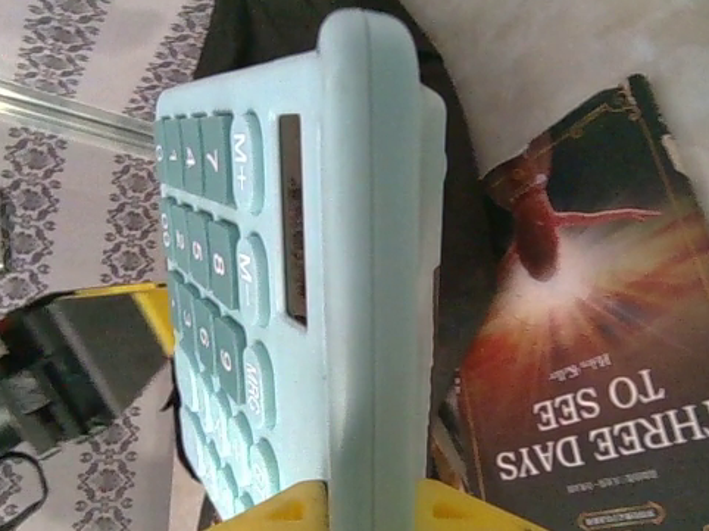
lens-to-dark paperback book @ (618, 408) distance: 24.7 cm.
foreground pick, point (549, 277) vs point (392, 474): Point (392, 474).
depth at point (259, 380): 10.9 cm.
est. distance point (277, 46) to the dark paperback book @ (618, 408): 33.0 cm.
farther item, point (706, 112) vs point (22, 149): Point (22, 149).
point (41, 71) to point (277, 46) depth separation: 31.0 cm.
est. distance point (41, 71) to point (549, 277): 70.3 cm.
